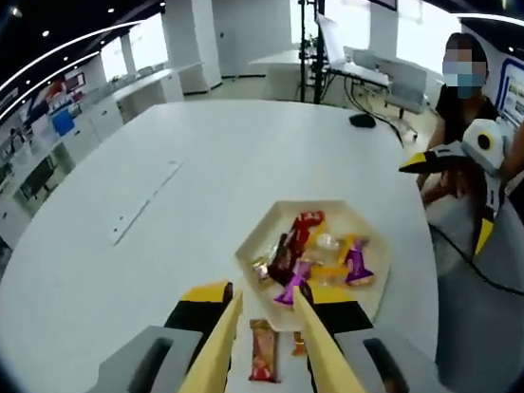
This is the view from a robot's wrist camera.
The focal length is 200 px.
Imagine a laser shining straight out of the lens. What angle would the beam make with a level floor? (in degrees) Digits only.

45

